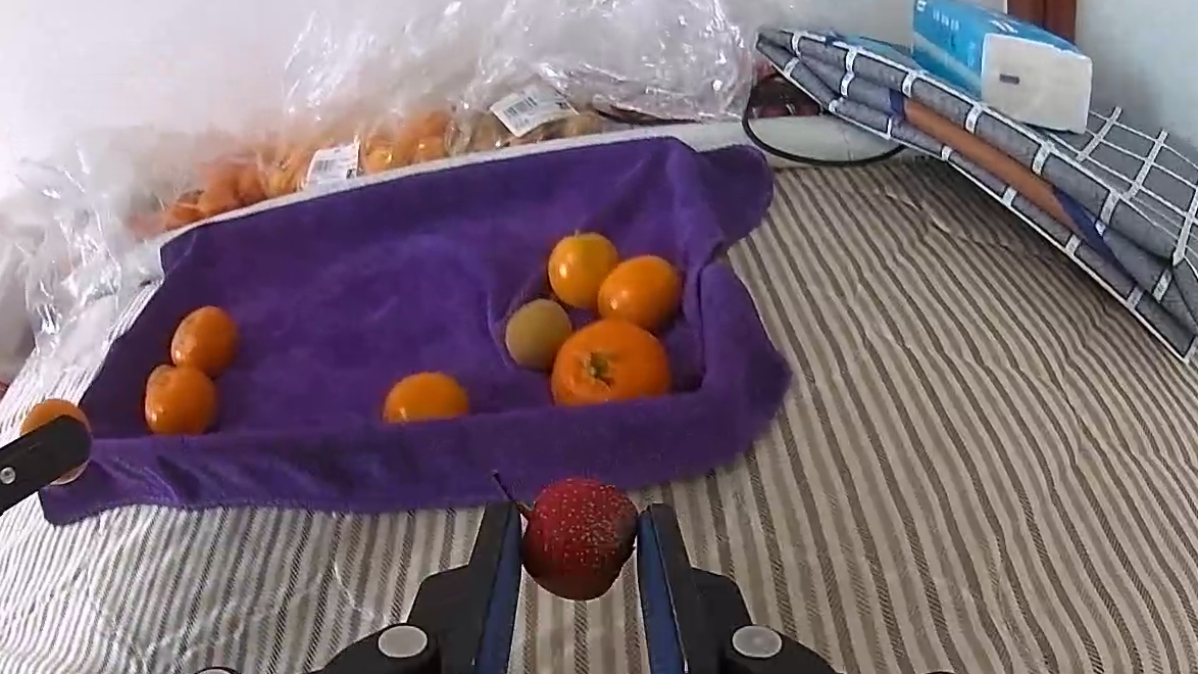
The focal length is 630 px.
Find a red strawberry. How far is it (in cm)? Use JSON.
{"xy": [577, 536], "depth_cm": 11.1}
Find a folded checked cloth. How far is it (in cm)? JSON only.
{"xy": [1077, 179], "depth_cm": 21.8}
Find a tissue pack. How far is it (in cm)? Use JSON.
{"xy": [1000, 61], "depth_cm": 28.6}
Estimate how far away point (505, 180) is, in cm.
35.4
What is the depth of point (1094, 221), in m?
0.218
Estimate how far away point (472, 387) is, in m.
0.261
